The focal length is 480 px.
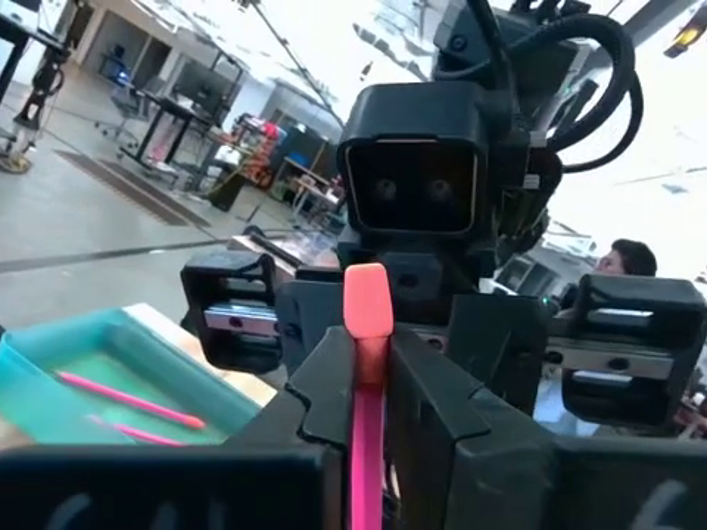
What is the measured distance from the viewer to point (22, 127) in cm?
416.0

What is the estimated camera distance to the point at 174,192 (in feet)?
18.126

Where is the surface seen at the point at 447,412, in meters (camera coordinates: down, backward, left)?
(0.022, -0.070, -0.014)

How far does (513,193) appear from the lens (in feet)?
0.630

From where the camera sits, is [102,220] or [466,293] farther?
[102,220]

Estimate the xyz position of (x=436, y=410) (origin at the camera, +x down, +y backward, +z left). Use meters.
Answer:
(0.022, -0.071, -0.012)

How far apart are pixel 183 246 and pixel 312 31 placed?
108.78 inches

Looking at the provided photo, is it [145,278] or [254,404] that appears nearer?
[254,404]

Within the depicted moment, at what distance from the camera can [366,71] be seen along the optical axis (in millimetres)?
5219

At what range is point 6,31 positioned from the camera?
11.714ft

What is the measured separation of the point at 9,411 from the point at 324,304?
16.35 inches

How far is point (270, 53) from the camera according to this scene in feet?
17.178

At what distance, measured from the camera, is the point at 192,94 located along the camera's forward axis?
529.1 cm

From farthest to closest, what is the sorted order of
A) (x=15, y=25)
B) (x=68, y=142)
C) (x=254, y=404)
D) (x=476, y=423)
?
(x=68, y=142) → (x=15, y=25) → (x=254, y=404) → (x=476, y=423)

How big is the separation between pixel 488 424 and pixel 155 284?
347.6 cm

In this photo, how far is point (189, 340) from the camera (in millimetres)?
775

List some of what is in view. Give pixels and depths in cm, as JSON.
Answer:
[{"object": "pink pencil", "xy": [366, 386], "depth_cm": 10.0}]

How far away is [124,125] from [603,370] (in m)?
6.230
